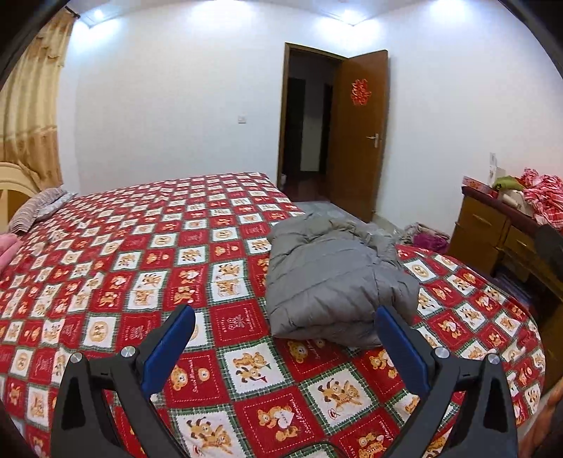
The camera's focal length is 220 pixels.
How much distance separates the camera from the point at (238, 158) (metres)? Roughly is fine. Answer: Around 2.16 m
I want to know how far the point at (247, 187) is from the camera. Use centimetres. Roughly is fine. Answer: Around 105 cm
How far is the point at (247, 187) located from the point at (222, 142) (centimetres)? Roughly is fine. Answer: Around 131 cm
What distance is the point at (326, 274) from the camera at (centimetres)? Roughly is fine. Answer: Around 34 cm
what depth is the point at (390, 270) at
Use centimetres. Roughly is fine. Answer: Around 33 cm
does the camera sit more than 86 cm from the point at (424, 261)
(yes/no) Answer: No
